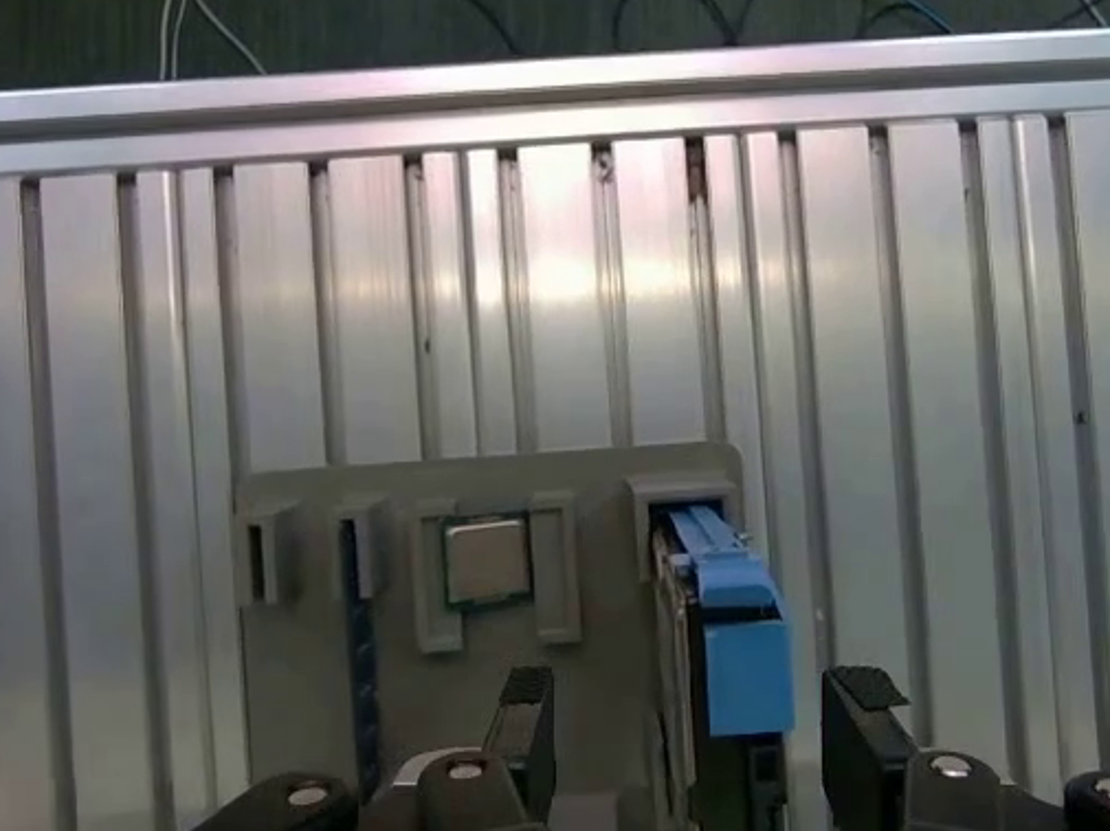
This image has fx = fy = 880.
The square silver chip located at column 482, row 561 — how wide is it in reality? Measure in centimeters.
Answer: 3.4 centimeters
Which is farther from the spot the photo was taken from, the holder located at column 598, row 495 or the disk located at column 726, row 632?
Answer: the holder
